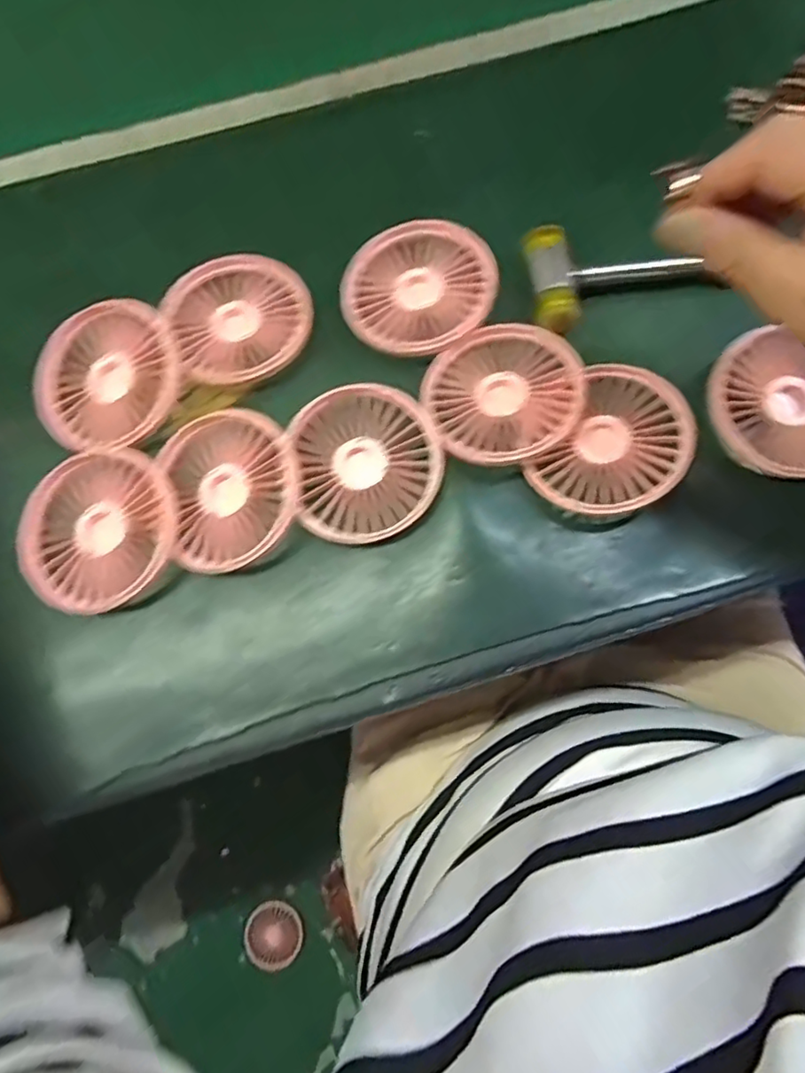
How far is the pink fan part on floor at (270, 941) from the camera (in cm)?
93.9
